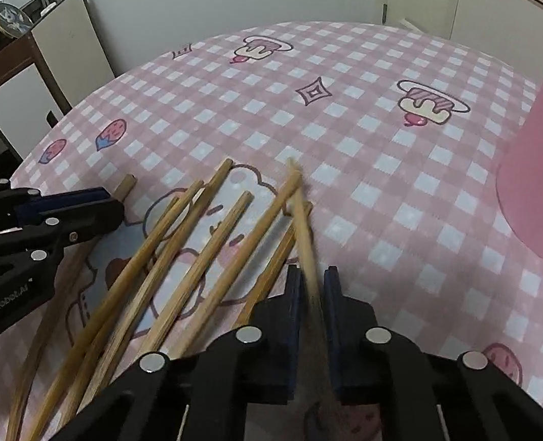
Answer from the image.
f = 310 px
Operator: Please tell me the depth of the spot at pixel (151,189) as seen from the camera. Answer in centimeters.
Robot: 16.8cm.
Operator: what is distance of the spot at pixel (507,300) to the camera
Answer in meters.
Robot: 0.106m or so.
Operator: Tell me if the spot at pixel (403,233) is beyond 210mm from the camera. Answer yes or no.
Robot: no
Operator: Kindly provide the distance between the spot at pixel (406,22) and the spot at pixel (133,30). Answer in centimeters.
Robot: roughly 124.6cm
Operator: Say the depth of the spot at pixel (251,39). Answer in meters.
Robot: The depth is 0.251m.
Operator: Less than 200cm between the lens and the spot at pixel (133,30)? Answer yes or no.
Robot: yes
